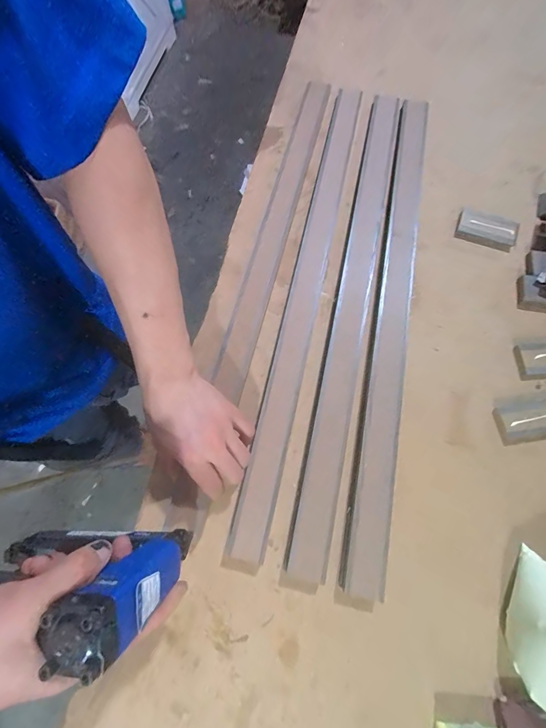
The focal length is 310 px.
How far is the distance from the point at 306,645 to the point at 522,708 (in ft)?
0.674

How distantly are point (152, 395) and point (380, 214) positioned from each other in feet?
1.336

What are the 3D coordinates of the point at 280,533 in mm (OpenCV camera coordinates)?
(9, 192, 346)

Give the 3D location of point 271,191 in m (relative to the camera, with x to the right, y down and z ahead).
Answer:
(-0.002, -0.269, 0.478)

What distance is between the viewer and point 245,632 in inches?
12.58

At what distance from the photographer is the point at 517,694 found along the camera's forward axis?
0.294 m

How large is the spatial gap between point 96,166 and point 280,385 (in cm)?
27.6

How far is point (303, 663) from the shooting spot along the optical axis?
0.312 m

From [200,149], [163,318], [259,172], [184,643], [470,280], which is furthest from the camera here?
[200,149]

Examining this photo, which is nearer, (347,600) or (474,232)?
(347,600)

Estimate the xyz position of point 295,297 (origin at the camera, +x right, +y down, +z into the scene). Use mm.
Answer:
(31, -93, 425)

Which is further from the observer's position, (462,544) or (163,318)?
(462,544)

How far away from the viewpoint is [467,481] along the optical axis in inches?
14.10

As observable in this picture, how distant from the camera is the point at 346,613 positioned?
324mm

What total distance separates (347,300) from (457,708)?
442 millimetres

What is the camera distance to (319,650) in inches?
12.42

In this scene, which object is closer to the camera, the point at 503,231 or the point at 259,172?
the point at 503,231

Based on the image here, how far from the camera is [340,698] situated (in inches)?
11.96

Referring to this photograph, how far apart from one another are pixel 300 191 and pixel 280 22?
202.5cm

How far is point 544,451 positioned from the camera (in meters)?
0.362

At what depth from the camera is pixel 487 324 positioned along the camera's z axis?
1.342 ft

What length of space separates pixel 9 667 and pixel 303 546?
243 mm

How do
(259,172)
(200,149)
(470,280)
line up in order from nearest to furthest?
(470,280), (259,172), (200,149)
